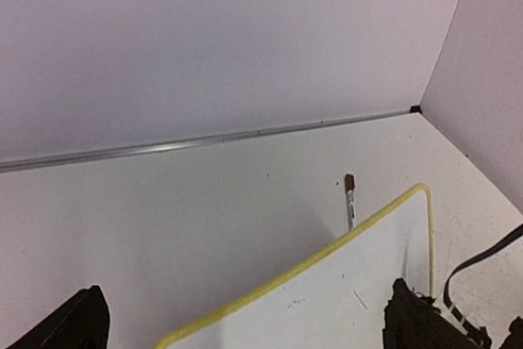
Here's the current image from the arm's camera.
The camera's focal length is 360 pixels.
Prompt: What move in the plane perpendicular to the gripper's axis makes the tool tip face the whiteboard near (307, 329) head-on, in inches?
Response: 1.8 right and 6.2 down

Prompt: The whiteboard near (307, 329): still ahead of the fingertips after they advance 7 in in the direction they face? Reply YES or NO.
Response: NO.

